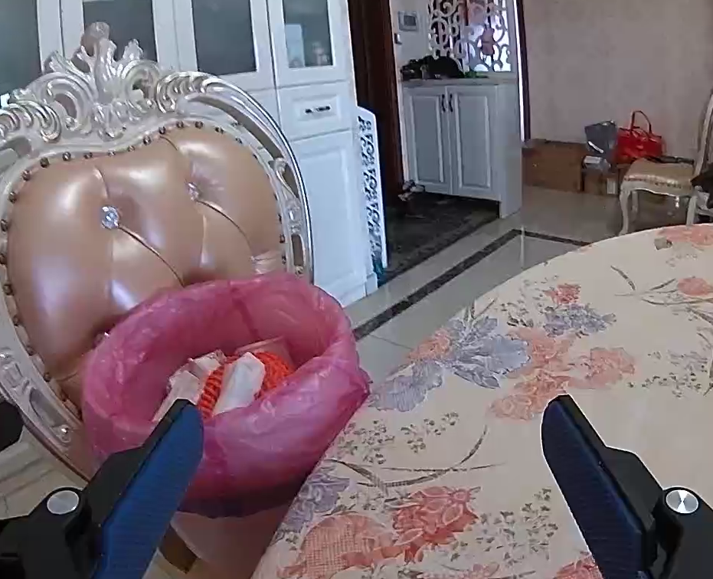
Operator: Depth reading at point (462, 262)?
Robot: Its depth is about 2.56 metres.
Operator: What distance separates point (462, 262) from point (708, 477)?
Robot: Looks like 2.38 metres.
Operator: Tell me the distance from the camera to point (317, 392).
Robot: 0.31 metres or so.
Operator: Point (515, 246) or point (423, 23), farther from camera?
Robot: Point (423, 23) is the farther one.
Operator: Is point (708, 477) nearer the camera than point (634, 44), or is it the reverse?
Robot: Point (708, 477) is in front.
Operator: Find the depth of point (103, 555).
Robot: Its depth is about 0.06 metres.
Operator: how far between point (103, 555) and point (423, 23)
Robot: About 3.88 metres apart.
